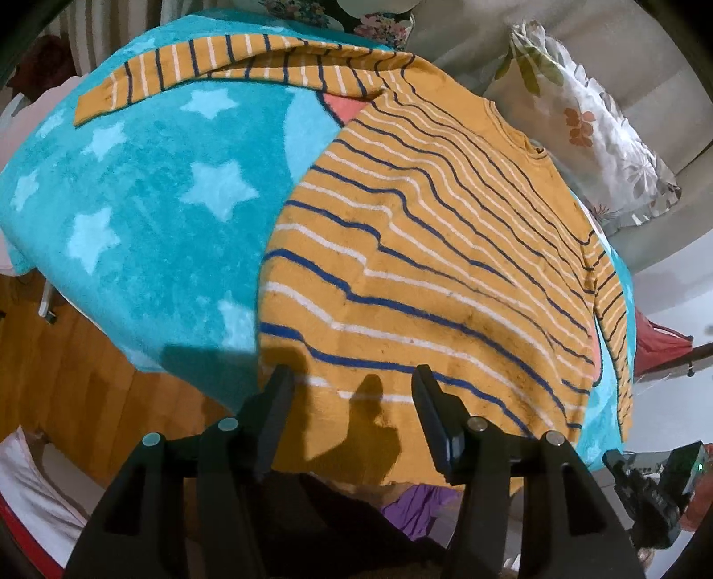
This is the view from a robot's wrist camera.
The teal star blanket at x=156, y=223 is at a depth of 14.5 cm.
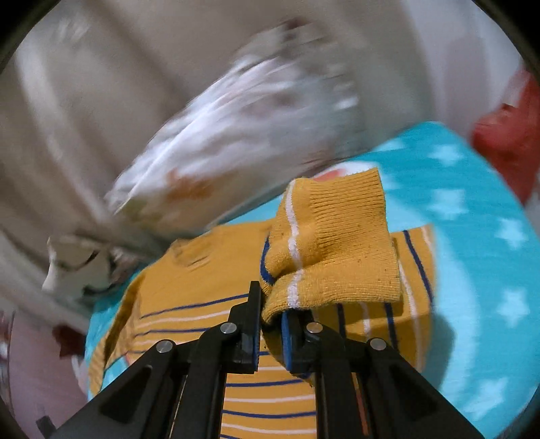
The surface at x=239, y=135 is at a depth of 27.4 cm.
